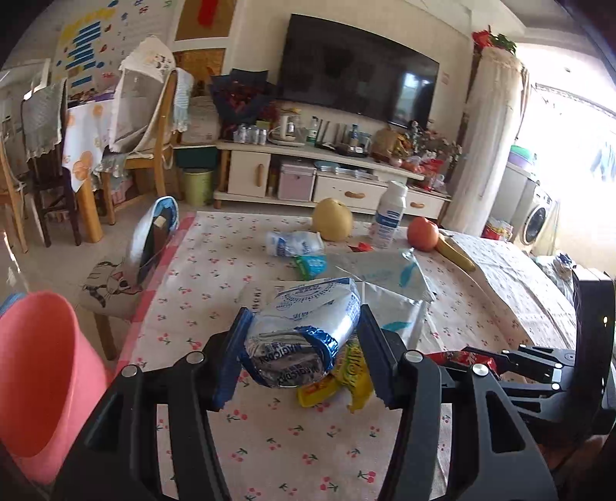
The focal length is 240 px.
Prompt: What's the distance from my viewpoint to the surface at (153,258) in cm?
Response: Approximately 42.7 cm.

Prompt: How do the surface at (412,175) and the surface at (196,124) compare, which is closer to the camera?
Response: The surface at (196,124).

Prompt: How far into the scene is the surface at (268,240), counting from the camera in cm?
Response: Approximately 37.0 cm.

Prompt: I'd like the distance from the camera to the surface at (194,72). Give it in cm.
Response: Approximately 116.3 cm.

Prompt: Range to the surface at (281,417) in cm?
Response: Approximately 17.4 cm.

